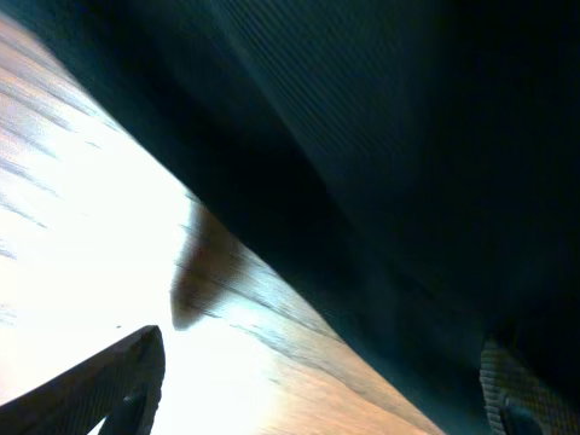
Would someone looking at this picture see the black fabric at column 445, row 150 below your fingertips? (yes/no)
No

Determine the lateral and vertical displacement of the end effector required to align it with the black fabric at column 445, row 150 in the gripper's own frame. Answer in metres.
Right: 0.026 m, up: 0.049 m

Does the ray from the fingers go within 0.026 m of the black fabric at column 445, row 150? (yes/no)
No

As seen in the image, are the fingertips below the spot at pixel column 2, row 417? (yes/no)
No

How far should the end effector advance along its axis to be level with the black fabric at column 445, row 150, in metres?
0.009 m

